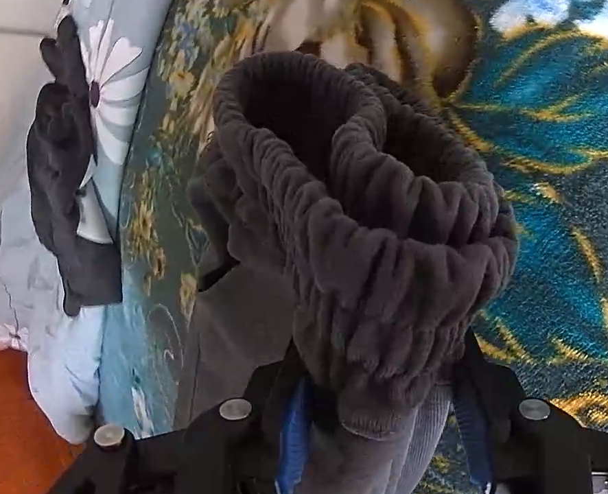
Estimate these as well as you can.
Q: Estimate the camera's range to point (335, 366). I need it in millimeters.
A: Approximately 100 mm
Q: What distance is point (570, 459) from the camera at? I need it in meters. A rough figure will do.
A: Approximately 0.06 m
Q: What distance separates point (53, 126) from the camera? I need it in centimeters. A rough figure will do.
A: Approximately 46 cm
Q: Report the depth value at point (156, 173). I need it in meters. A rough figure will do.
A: Approximately 0.38 m
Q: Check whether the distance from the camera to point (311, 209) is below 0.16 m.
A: Yes
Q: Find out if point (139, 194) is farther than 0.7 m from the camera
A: No
